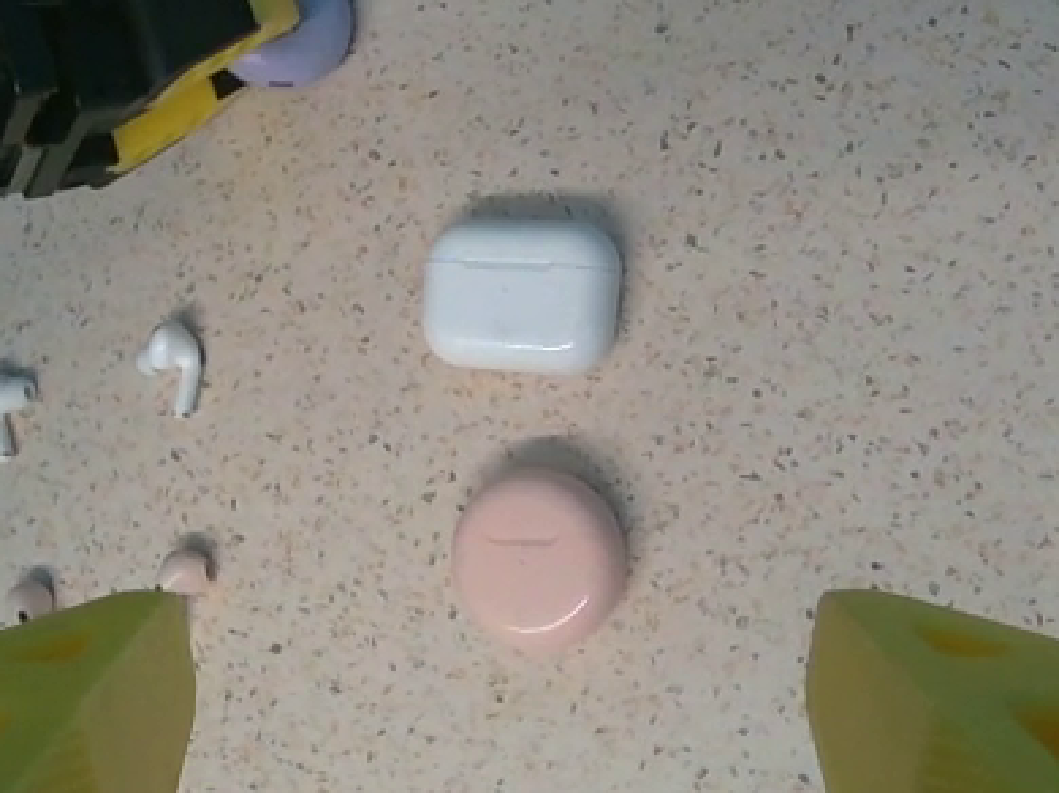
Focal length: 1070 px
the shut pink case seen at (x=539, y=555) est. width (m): 0.048
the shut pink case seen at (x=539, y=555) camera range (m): 0.287
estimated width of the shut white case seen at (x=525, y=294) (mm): 57
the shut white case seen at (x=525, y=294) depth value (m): 0.304
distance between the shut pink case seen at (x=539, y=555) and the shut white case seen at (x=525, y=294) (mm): 72
